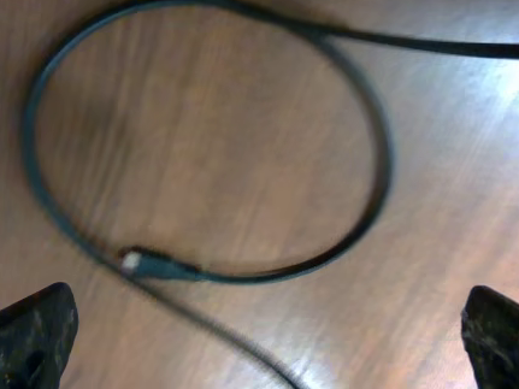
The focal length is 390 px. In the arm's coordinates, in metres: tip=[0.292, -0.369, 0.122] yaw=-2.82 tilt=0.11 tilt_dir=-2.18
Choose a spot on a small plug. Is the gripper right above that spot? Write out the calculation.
Small plug: at (147, 263)
Spot straight below the gripper: (248, 150)
Gap right in the image ≈ -0.062 m
Gap up in the image ≈ -0.069 m
Image right, in the arm's axes = (cos(yaw), sin(yaw)) = (cos(-2.82), sin(-2.82)) = (-0.949, -0.316)
Image up, in the arm's axes = (-sin(yaw), cos(yaw)) = (0.316, -0.949)
Move = gap right * image right + gap up * image up = -0.062 * (-0.949, -0.316) + (-0.069) * (0.316, -0.949) = (0.037, 0.085) m
Target = tip + move = (0.292, -0.369) + (0.037, 0.085) = (0.329, -0.284) m
Distance to move = sqrt(0.037^2 + 0.085^2) = 0.093 m
Lined up (within 0.02 m)? 0.093 >= 0.02, so no
